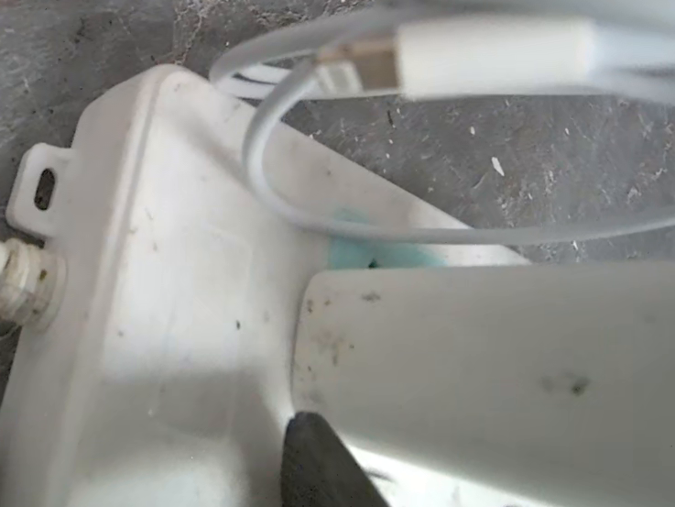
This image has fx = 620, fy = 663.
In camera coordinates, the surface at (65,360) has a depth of 8.8 centimeters.
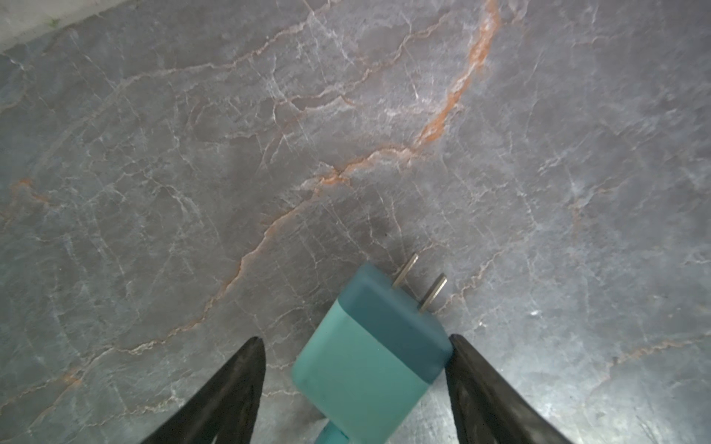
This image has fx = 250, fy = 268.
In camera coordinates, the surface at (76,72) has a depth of 13.5 centimeters.
